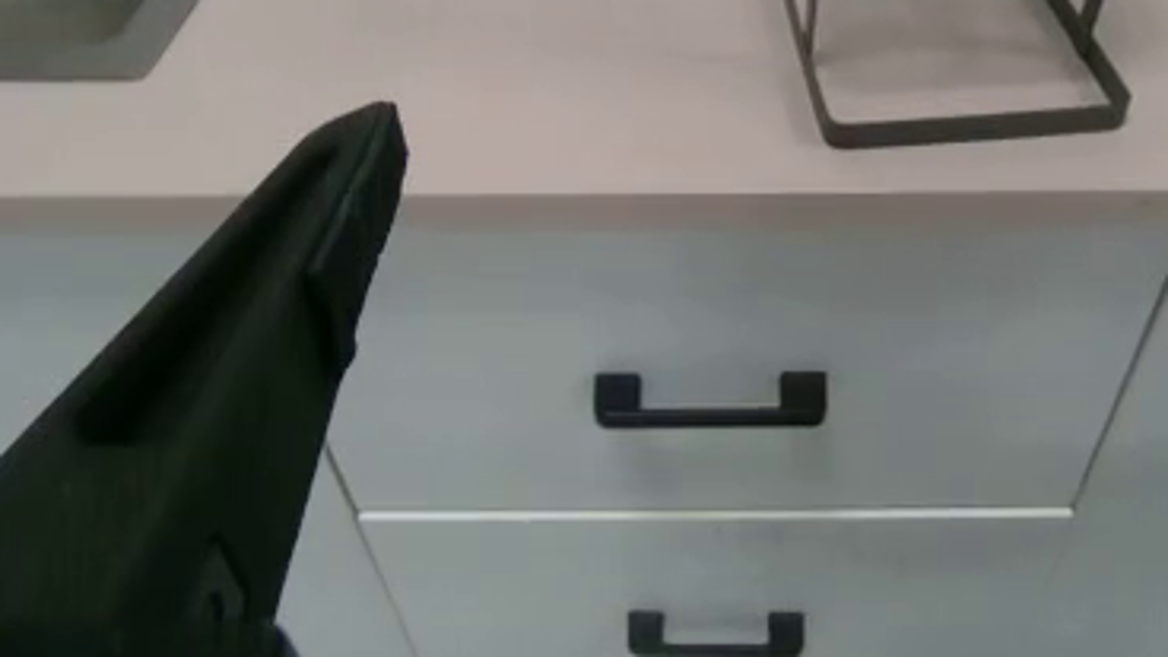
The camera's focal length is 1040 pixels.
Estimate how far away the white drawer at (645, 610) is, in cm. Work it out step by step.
True size ≈ 36.4 cm
Endpoints: (405, 612), (1036, 607)
Size in the image = sqrt((1036 - 405)^2 + (612 - 607)^2) = 631 px
Distance = focal length * true size / size in the image = 1040 * 36.4 / 631 = 60.0 cm
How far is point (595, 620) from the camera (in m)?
0.603
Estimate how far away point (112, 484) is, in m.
0.074
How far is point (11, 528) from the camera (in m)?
0.070
